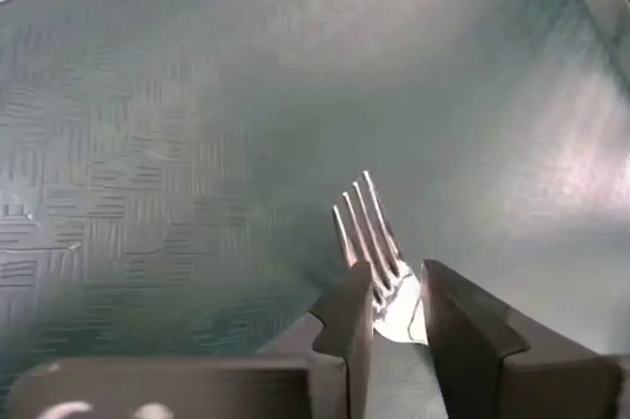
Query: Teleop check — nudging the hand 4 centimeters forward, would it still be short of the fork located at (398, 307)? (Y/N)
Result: N
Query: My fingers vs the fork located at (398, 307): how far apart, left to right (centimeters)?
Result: 0.3 right
